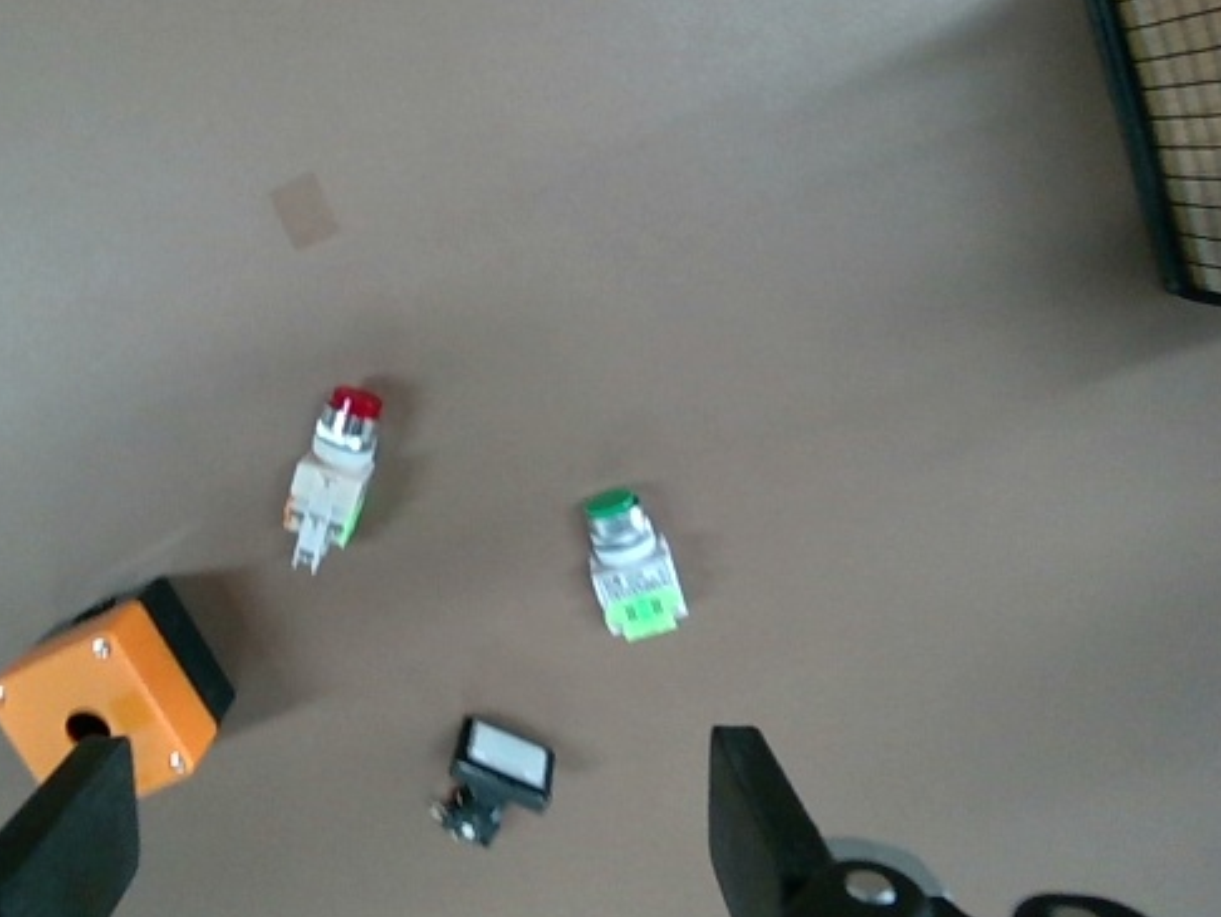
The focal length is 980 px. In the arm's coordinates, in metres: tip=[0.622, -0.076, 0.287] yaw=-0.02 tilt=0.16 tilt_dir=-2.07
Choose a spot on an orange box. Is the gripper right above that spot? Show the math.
Orange box: at (106, 689)
Where the gripper would land: (514, 373)
Error right in the picture ~ -0.181 m
Error up in the picture ~ -0.129 m
Picture right, in the arm's axes = (cos(yaw), sin(yaw)) = (cos(-0.02), sin(-0.02)) = (1.000, -0.020)
Picture up, in the arm's axes = (-sin(yaw), cos(yaw)) = (0.020, 1.000)
Move = error right * picture right + error up * picture up = -0.181 * (1.000, -0.020) + (-0.129) * (0.020, 1.000) = (-0.184, -0.125) m
Target = tip + move = (0.622, -0.076) + (-0.184, -0.125) = (0.438, -0.201) m
Distance to move = sqrt((-0.184)**2 + (-0.125)**2) = 0.222 m
Lined up (within 0.02 m)? 0.222 >= 0.02, so no
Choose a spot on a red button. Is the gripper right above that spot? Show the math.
Red button: at (340, 478)
Where the gripper would land: (514, 373)
Error right in the picture ~ -0.077 m
Error up in the picture ~ -0.041 m
Picture right, in the arm's axes = (cos(yaw), sin(yaw)) = (cos(-0.02), sin(-0.02)) = (1.000, -0.020)
Picture up, in the arm's axes = (-sin(yaw), cos(yaw)) = (0.020, 1.000)
Move = error right * picture right + error up * picture up = -0.077 * (1.000, -0.020) + (-0.041) * (0.020, 1.000) = (-0.078, -0.039) m
Target = tip + move = (0.622, -0.076) + (-0.078, -0.039) = (0.544, -0.115) m
Distance to move = sqrt((-0.078)**2 + (-0.039)**2) = 0.087 m
Lined up (within 0.02 m)? 0.087 >= 0.02, so no
